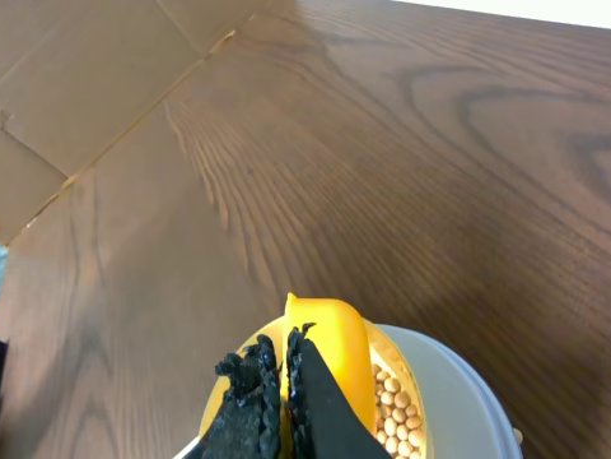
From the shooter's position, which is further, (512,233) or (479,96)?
(479,96)

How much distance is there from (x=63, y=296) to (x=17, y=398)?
142 millimetres

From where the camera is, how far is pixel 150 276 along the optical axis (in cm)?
47.6

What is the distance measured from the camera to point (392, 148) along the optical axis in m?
0.389

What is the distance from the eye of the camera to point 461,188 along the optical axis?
0.324 m

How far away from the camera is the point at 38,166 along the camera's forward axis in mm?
798

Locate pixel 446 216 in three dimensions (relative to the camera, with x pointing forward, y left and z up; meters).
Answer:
(0.317, -0.104, 0.010)

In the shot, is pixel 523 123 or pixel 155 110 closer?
pixel 523 123

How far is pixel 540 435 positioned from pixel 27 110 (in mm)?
895

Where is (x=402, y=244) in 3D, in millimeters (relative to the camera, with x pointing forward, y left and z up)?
(321, -73, -11)

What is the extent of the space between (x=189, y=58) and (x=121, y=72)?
0.445 ft

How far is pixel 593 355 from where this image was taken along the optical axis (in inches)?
8.76

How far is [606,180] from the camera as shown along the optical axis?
0.272 metres

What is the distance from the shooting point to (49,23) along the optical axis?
686 mm

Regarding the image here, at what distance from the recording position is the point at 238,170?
1.672 ft

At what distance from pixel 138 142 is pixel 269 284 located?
1.769ft

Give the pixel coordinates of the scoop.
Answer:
(340, 357)

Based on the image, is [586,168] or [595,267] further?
[586,168]
